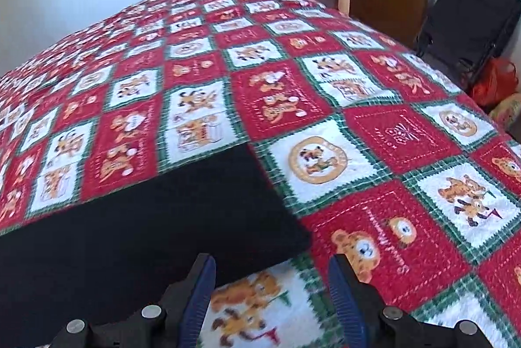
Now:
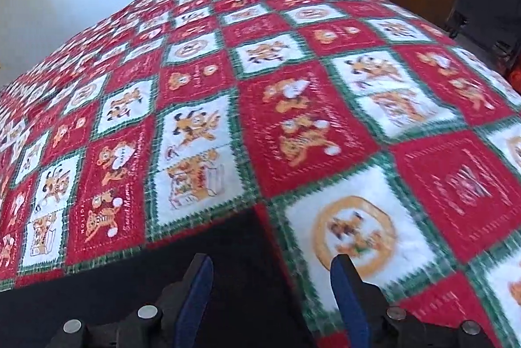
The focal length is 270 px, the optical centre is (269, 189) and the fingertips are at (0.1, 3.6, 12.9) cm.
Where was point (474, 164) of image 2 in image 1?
[408, 123]
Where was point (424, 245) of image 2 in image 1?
[368, 164]
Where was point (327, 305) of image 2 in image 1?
[301, 199]
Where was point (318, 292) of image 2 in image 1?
[294, 191]
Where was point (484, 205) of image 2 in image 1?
[413, 145]
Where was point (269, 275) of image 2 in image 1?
[258, 185]
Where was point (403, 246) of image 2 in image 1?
[352, 164]
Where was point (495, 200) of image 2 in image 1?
[423, 142]
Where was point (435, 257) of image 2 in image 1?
[376, 171]
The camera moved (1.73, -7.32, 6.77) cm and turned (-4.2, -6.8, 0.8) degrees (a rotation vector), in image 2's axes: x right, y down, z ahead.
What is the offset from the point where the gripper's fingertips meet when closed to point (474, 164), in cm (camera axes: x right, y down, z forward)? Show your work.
Match in image 1: (408, 123)
Lens distortion: too large to triangulate
Estimated depth: about 16.7 cm
Right of the camera: about 16.2 cm
Down from the camera: about -2.0 cm
Offset = (right, down, depth) - fingertips = (16.2, -2.0, 16.7) - (0.1, 3.6, 12.9) = (16.1, -5.6, 3.8) cm
If I closed now, would that point be between the fingertips? no
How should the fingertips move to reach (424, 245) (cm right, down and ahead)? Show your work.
Match in image 1: (368, 164)
Lens distortion: too large to triangulate
Estimated depth: about 14.3 cm
Right of the camera: about 9.5 cm
Down from the camera: about 3.4 cm
Offset = (right, down, depth) - fingertips = (9.5, 3.4, 14.3) - (0.1, 3.6, 12.9) = (9.4, -0.2, 1.4) cm
If I closed now, would that point be between the fingertips? no
